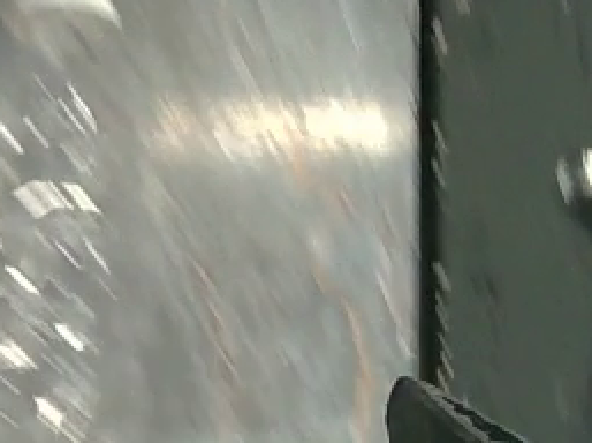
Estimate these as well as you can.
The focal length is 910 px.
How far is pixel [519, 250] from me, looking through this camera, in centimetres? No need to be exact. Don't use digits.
Thirty-one centimetres.
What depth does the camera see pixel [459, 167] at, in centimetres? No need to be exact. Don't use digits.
Thirty-one centimetres.
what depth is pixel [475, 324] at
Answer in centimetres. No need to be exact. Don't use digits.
Thirty centimetres.
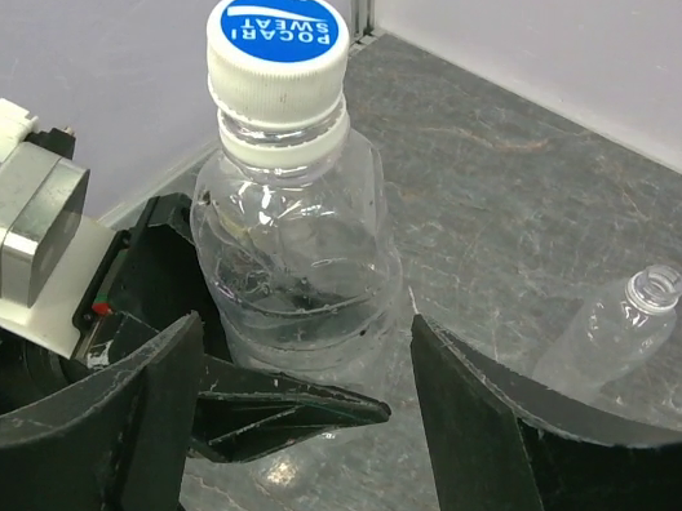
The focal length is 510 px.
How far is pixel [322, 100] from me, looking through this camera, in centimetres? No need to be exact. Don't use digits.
Ten centimetres.
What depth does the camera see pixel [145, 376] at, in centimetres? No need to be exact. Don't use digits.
Ten centimetres.
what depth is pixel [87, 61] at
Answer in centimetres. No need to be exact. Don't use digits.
Fifty-eight centimetres.
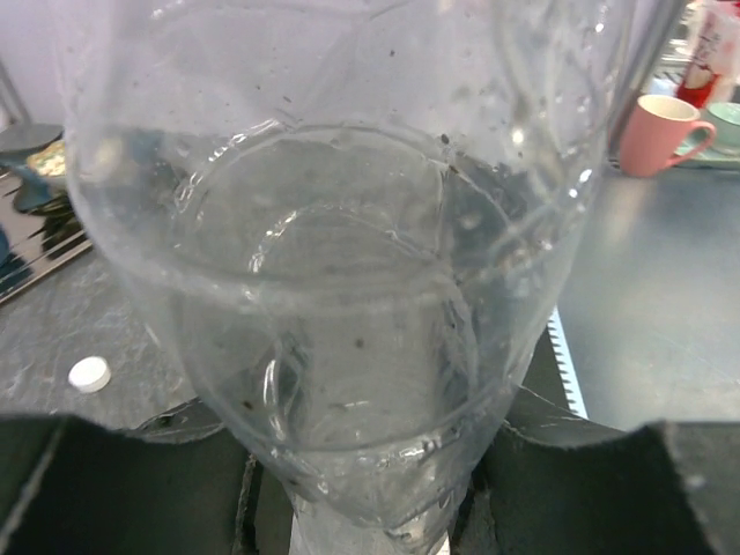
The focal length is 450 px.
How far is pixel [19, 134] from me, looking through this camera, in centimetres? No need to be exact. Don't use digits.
Seventy-two centimetres.
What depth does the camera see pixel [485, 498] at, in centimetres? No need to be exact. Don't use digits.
Eight centimetres.
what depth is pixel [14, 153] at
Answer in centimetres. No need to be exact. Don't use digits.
Sixty-one centimetres.
